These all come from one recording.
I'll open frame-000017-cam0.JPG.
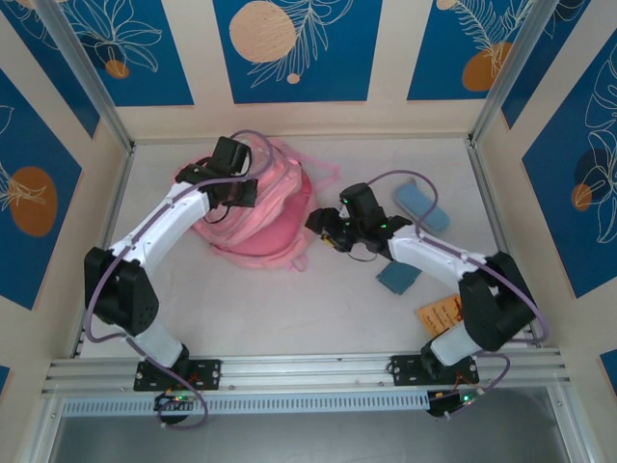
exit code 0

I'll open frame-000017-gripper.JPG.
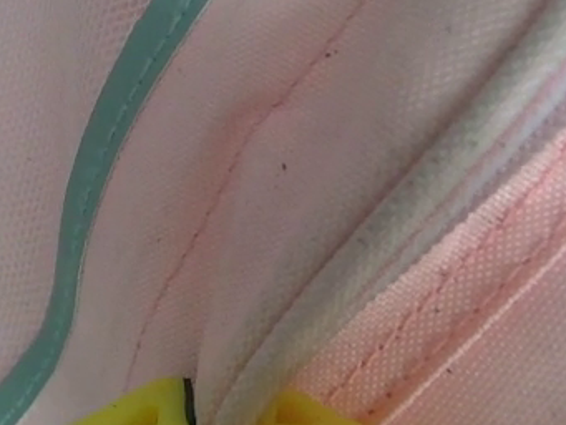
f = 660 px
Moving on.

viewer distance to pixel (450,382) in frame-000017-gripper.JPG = 3.5 inches.
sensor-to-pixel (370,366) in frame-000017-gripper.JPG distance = 3.4 inches.
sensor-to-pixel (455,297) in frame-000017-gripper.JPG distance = 3.4 inches.
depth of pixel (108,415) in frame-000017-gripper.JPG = 3.2 inches.
